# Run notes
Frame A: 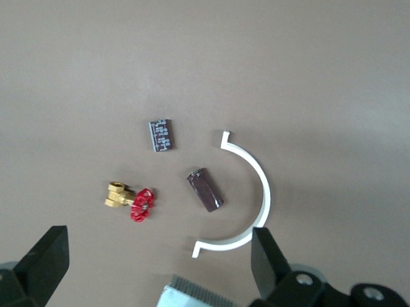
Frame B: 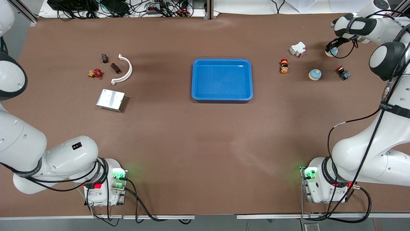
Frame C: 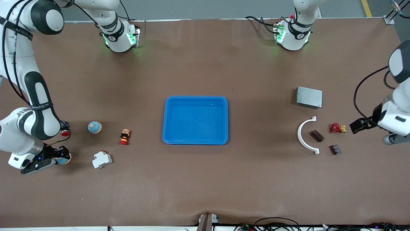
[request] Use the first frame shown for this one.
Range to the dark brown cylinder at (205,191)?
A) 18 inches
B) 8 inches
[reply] A)
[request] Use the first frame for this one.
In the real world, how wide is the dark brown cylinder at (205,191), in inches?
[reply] 1 inch.
